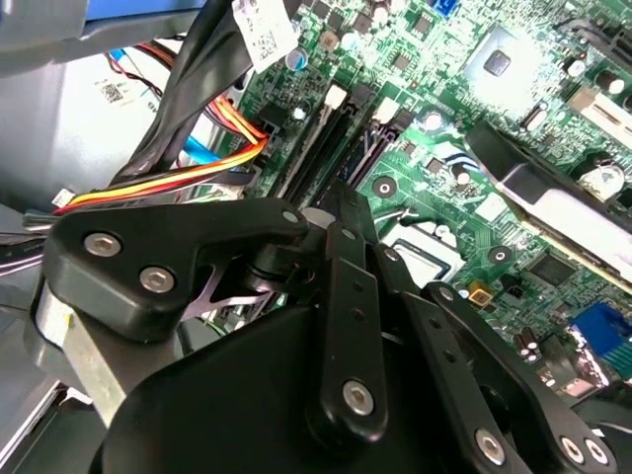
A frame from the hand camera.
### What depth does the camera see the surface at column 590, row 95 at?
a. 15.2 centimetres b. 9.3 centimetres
a

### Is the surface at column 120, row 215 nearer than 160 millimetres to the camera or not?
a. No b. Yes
b

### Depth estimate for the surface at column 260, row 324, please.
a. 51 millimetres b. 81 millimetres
b

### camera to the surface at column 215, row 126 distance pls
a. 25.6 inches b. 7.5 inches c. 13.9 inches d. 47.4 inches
b

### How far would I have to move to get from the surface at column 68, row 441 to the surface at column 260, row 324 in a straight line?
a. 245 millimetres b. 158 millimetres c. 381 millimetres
a

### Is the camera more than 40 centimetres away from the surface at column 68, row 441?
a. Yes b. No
b

